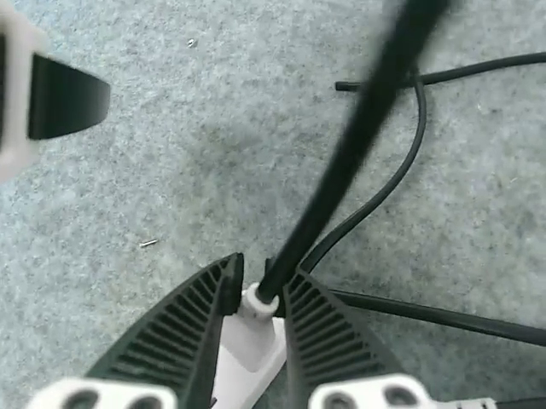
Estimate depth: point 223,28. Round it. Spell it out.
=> twenty-five centimetres
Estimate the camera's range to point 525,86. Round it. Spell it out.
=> seventeen centimetres
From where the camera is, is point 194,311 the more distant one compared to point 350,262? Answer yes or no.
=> no
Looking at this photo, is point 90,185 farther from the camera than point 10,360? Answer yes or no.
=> yes
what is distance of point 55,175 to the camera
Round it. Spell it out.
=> twenty-four centimetres
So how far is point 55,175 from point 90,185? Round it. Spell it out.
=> three centimetres
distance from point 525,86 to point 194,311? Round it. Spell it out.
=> seventeen centimetres
